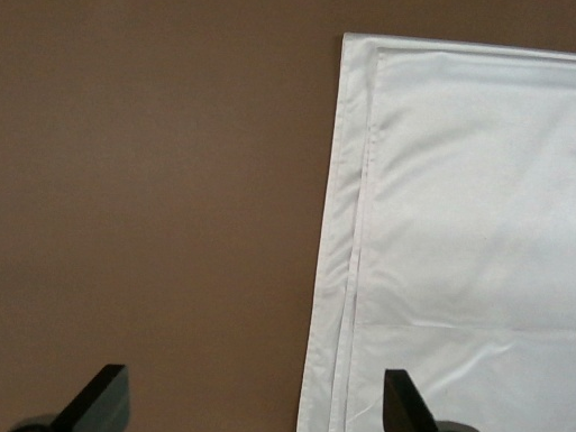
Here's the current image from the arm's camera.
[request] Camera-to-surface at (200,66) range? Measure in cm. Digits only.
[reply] 55.7
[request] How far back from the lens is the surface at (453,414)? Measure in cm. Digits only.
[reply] 58.4
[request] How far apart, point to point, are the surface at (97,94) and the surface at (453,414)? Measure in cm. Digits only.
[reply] 63.6
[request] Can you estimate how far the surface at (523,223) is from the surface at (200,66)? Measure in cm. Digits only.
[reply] 46.5
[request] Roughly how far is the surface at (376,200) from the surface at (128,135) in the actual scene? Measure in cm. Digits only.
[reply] 33.2
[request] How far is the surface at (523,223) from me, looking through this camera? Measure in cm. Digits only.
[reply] 56.8
